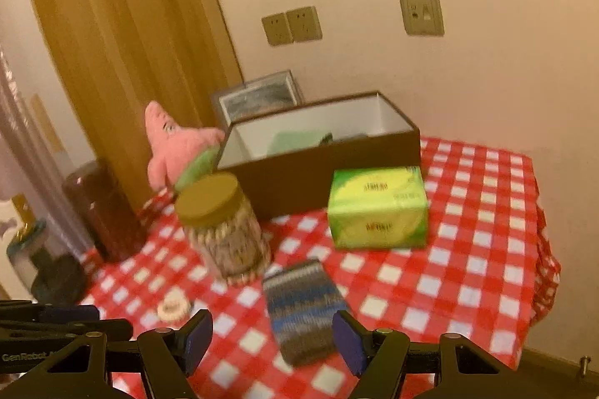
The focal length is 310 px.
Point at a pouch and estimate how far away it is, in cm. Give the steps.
Pixel: (300, 312)
Endpoints: (271, 326), (344, 298)
Span in the image = sqrt((344 - 271)^2 + (326 - 298)^2) = 78 px
True span ≈ 9.6 cm
Depth = focal length * true span / span in the image = 310 * 9.6 / 78 = 38.2 cm
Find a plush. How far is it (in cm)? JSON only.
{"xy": [175, 142], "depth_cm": 63.8}
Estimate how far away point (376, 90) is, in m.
0.605
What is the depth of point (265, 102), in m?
0.754
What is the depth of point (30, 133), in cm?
102.8
